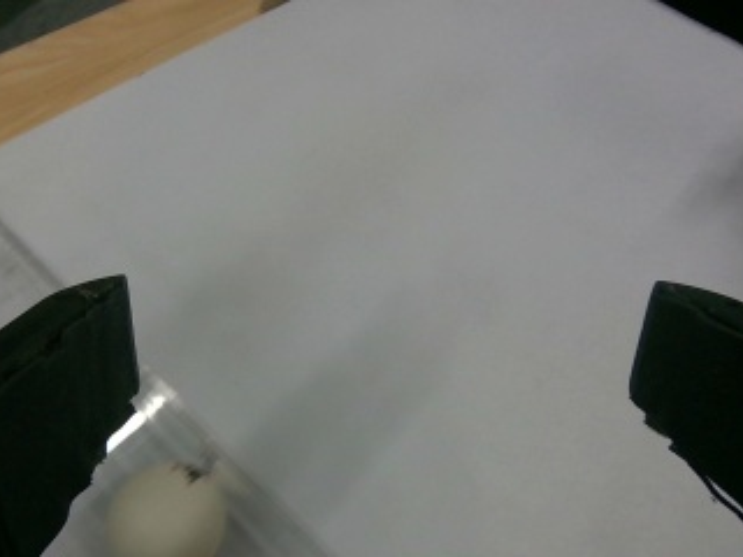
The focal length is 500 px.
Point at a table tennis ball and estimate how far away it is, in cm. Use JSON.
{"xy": [168, 516], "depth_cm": 16.6}
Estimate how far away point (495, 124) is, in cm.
34.1
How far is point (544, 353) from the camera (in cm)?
25.6
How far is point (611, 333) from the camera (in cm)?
26.8
